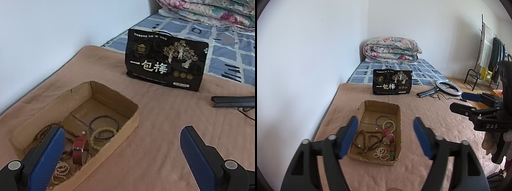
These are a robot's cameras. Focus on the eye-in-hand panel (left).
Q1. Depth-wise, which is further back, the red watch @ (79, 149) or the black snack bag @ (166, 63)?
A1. It would be the black snack bag.

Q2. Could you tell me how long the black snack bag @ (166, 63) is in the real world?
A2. It's about 23.6 centimeters long.

